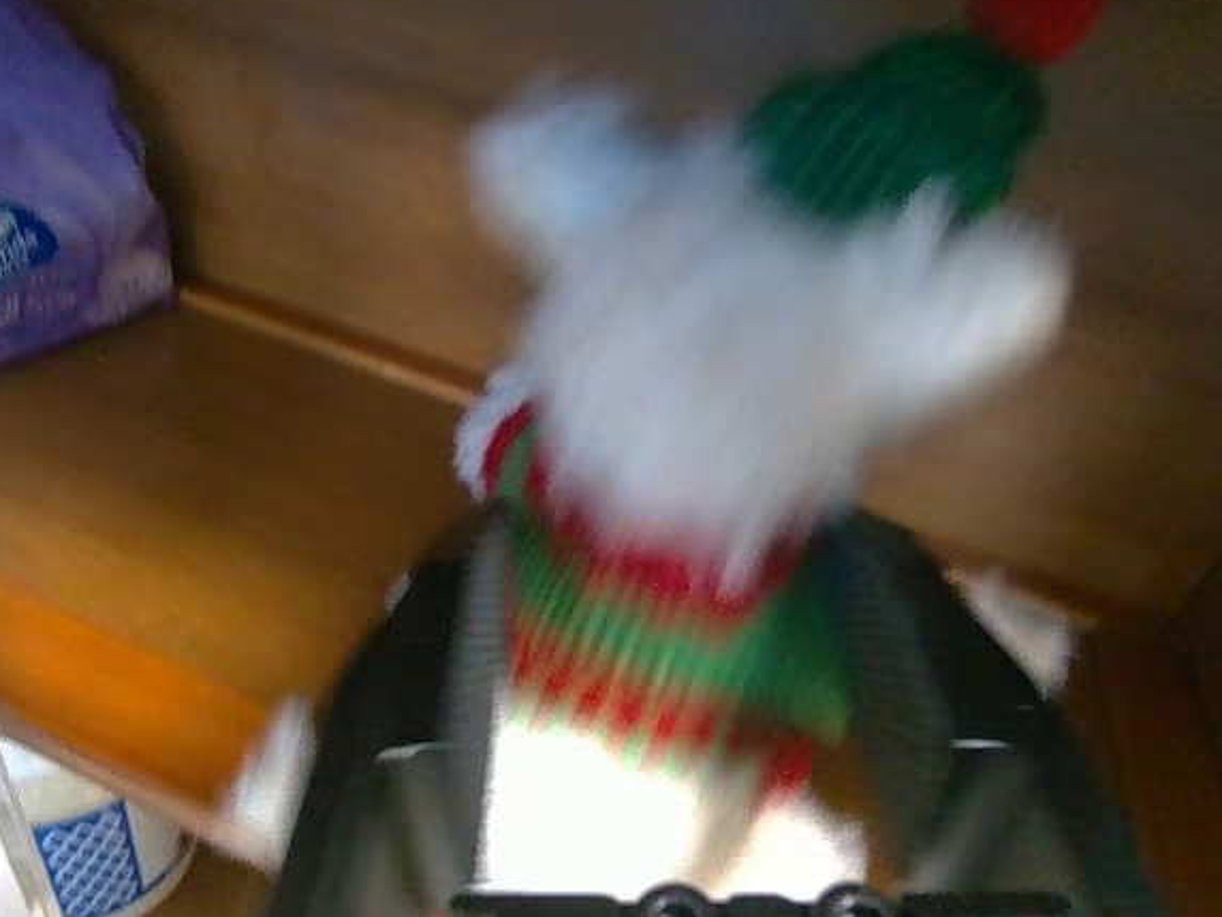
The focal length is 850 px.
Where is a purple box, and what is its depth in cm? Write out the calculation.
Location: (22, 227)
Endpoints: (46, 347), (47, 16)
Span in pixels = sqrt((47 - 46)^2 + (347 - 16)^2) = 331 px
Actual span: about 10.4 cm
Distance = focal length * actual span / span in pixels = 850 * 10.4 / 331 = 26.7 cm
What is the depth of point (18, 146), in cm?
24.4
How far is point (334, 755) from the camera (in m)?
0.07
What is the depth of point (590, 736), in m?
0.11
